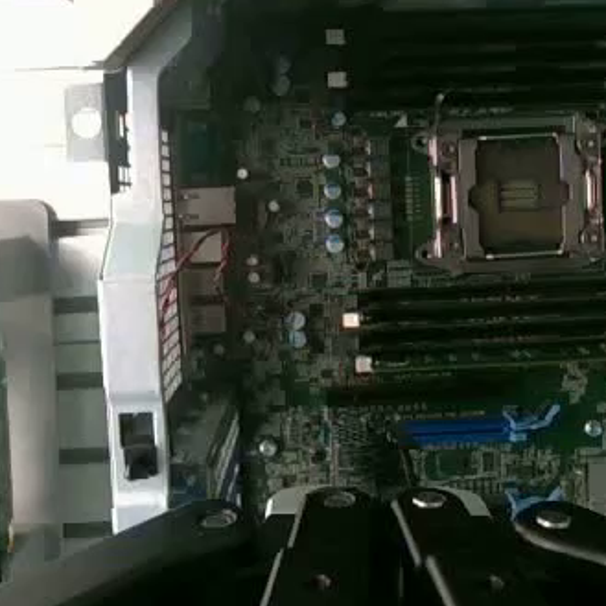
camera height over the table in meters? 0.37
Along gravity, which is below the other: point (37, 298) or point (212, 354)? point (37, 298)
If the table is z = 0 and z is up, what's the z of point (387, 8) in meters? 0.02
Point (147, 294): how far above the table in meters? 0.17
